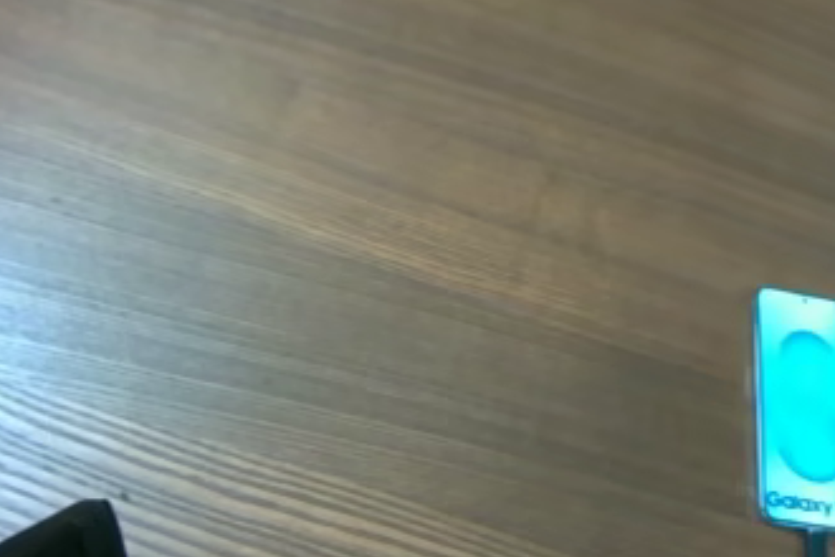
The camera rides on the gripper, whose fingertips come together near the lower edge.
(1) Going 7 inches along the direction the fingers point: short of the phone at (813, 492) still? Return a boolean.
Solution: true
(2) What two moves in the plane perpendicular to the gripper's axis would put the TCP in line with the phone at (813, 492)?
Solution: It's 6.4 inches to the right and 10.2 inches down.
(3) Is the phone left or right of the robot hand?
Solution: Right, judging by the image.
